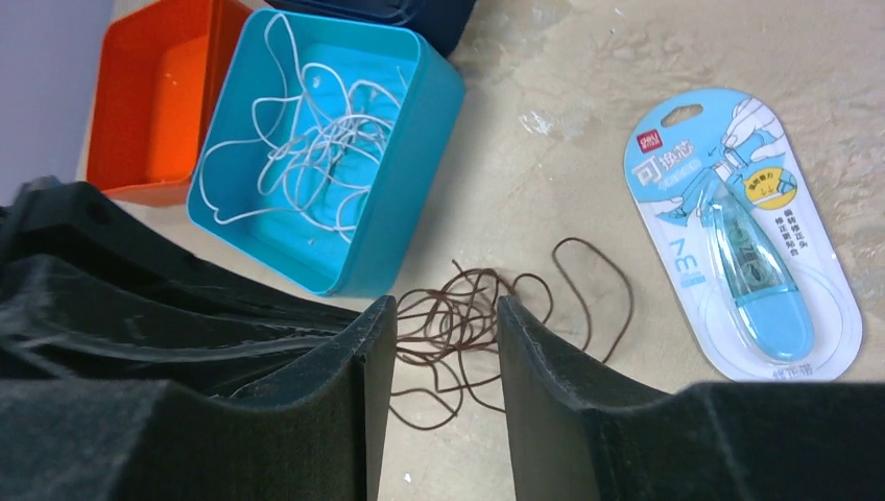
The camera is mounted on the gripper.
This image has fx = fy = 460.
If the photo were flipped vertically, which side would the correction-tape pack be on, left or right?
right
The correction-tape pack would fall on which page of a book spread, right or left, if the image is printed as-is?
right
